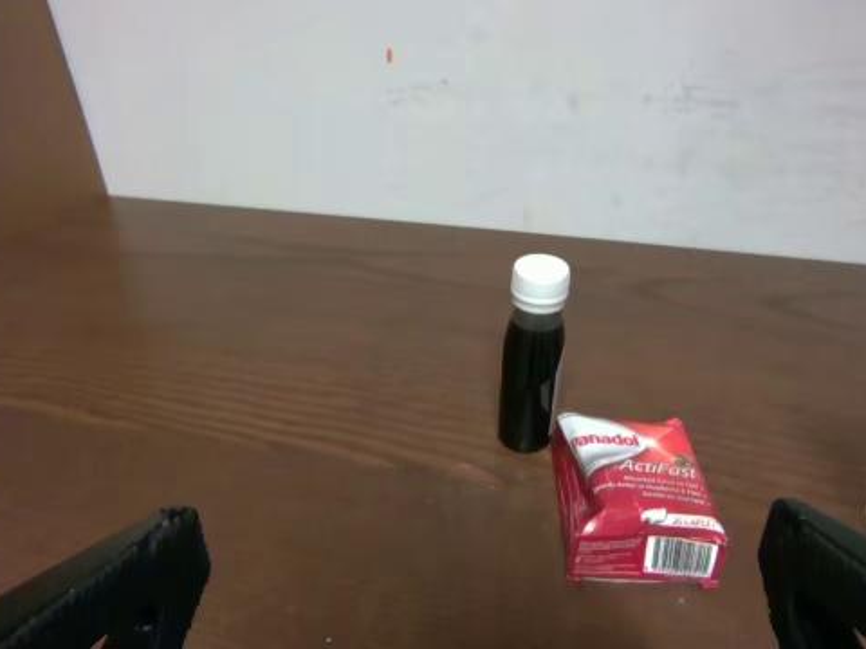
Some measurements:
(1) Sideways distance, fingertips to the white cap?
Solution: Right by 3.6 centimeters.
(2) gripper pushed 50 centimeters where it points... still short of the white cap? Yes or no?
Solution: No.
